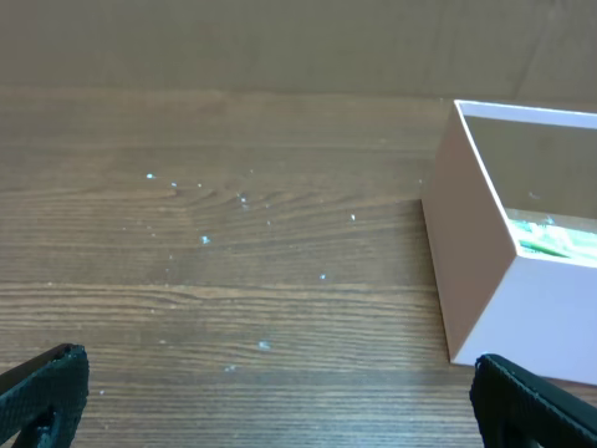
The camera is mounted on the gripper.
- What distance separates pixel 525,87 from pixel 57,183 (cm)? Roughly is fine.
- roughly 64 cm
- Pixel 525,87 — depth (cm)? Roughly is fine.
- roughly 62 cm
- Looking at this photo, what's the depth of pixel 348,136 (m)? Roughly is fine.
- roughly 0.50 m
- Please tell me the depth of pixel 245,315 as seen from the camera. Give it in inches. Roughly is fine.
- roughly 11 in
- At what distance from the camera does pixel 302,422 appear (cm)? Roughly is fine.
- roughly 23 cm
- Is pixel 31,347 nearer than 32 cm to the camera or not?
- yes
